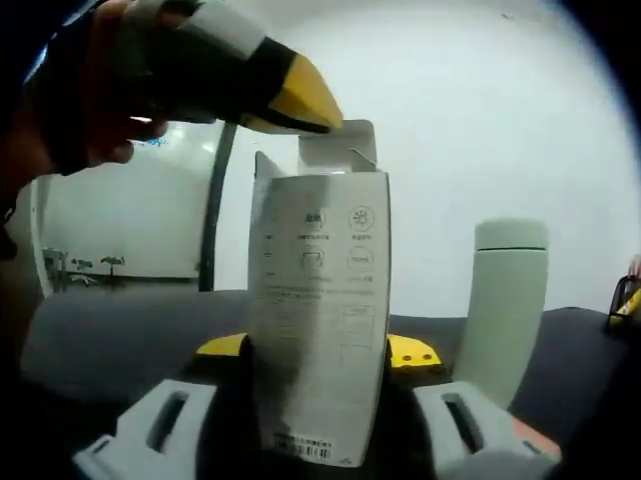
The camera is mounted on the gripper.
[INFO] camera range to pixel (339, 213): 8.7 cm
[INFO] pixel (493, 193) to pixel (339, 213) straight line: 57.8 cm
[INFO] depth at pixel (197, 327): 29.4 cm
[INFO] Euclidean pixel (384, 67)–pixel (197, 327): 99.0 cm
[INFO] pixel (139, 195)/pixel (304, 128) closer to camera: pixel (304, 128)
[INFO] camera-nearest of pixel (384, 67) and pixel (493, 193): pixel (493, 193)
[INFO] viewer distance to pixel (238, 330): 32.0 cm
